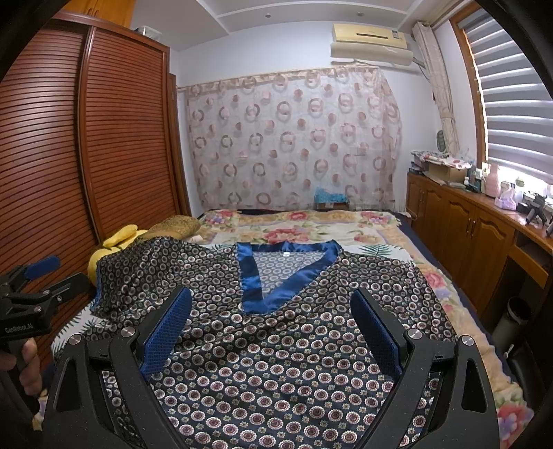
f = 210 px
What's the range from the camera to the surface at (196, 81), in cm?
187 centimetres
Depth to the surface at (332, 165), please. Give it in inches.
79 inches
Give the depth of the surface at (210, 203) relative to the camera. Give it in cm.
239 centimetres
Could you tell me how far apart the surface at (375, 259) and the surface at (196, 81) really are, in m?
2.51 metres
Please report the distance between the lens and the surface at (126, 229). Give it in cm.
80 centimetres
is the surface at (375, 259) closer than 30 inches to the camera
yes
